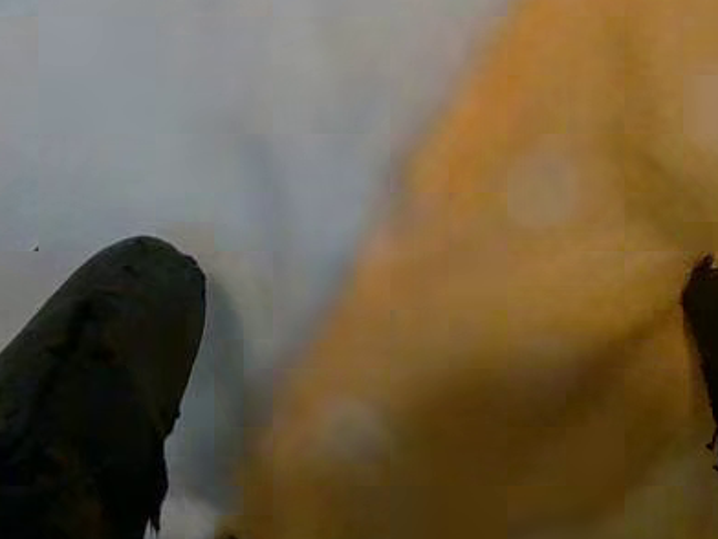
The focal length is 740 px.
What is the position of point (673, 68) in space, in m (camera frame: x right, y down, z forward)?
(0.041, -0.026, 0.092)

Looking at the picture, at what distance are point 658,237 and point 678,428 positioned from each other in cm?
3.0

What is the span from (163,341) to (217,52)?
4.5cm

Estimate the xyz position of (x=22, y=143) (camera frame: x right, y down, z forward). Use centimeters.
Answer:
(-5.0, -1.9, 11.1)

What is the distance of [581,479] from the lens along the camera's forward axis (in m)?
0.110

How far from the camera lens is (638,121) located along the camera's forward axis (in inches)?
3.72

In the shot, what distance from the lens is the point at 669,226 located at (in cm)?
10.0

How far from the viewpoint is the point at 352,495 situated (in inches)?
4.52

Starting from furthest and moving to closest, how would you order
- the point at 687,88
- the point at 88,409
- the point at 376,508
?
the point at 376,508
the point at 687,88
the point at 88,409

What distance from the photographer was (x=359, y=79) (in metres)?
0.106

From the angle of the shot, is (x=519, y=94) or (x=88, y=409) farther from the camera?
(x=519, y=94)

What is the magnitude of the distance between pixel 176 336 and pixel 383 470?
0.039 m

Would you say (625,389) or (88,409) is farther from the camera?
(625,389)

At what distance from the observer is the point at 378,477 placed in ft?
0.369

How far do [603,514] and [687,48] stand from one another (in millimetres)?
68

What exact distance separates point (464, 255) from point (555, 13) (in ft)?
0.116

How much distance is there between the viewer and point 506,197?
0.102 meters

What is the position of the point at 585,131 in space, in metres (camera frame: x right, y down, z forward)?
(0.031, -0.019, 0.098)

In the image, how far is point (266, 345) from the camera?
0.115 metres

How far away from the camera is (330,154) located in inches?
4.24

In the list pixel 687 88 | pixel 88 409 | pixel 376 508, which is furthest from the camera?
pixel 376 508
